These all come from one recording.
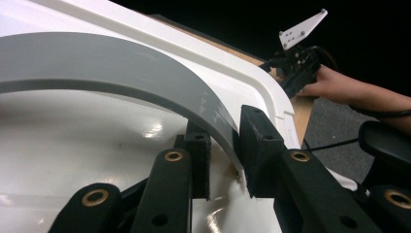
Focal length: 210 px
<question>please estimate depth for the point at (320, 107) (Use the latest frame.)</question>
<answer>About 1403 mm</answer>
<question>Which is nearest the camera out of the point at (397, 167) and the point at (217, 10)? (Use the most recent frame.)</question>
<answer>The point at (397, 167)</answer>
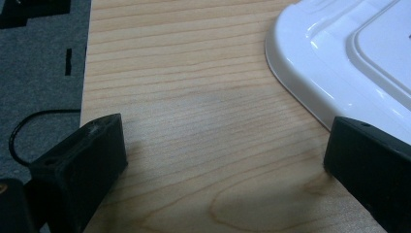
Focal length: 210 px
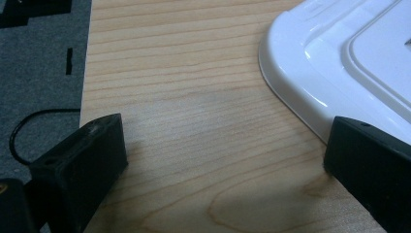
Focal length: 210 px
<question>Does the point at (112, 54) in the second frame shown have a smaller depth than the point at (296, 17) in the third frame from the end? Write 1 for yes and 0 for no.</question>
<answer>1</answer>
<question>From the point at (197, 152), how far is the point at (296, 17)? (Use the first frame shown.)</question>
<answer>About 659 mm</answer>
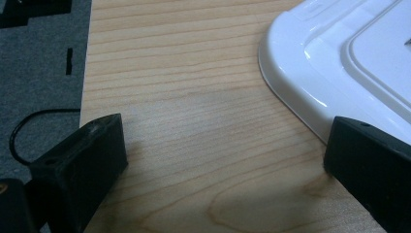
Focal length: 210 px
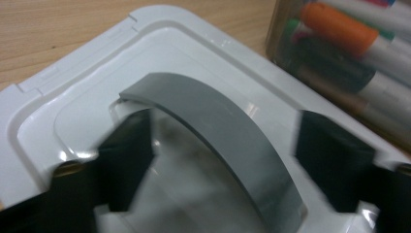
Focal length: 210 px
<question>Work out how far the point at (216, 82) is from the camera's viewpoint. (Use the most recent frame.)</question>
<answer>About 152 mm</answer>
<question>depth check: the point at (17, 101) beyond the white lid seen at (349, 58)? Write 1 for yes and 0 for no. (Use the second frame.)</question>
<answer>1</answer>
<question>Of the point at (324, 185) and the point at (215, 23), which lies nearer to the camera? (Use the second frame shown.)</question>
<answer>The point at (324, 185)</answer>
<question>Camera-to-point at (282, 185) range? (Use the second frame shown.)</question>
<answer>About 95 mm</answer>
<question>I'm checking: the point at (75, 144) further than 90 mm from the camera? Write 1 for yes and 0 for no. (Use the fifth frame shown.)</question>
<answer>1</answer>
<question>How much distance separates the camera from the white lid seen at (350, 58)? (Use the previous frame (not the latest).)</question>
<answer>About 114 mm</answer>
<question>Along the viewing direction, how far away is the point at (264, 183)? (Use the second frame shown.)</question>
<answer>About 95 mm</answer>
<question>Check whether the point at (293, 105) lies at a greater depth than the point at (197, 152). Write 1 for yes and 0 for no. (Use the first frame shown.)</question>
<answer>1</answer>
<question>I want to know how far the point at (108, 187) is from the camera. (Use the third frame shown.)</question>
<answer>About 74 mm</answer>
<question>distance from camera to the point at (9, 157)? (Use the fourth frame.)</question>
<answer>About 729 mm</answer>
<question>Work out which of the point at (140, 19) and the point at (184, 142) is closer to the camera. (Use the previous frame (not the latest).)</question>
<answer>The point at (184, 142)</answer>
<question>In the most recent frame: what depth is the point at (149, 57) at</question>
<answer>About 156 mm</answer>
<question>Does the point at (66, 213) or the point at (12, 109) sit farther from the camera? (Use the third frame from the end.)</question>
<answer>The point at (12, 109)</answer>
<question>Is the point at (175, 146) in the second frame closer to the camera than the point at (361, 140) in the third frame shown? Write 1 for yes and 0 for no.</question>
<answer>0</answer>
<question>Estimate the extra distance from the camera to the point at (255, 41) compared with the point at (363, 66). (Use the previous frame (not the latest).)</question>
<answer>About 20 mm</answer>
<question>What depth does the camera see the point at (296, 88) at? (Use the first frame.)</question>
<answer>About 390 mm</answer>
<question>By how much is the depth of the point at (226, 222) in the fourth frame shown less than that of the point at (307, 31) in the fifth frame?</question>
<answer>51 mm</answer>
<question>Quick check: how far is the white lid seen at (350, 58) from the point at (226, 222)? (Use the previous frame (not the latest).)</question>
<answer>About 107 mm</answer>
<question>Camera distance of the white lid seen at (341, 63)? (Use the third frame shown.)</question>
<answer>About 115 mm</answer>
